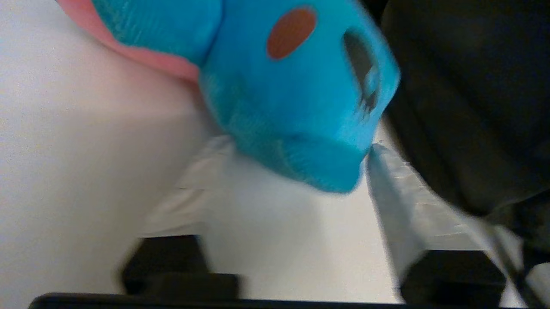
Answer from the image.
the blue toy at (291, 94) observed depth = 12 centimetres
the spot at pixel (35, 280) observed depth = 10 centimetres
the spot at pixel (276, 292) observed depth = 14 centimetres
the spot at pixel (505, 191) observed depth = 22 centimetres
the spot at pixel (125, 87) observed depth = 15 centimetres
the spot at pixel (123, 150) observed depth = 14 centimetres
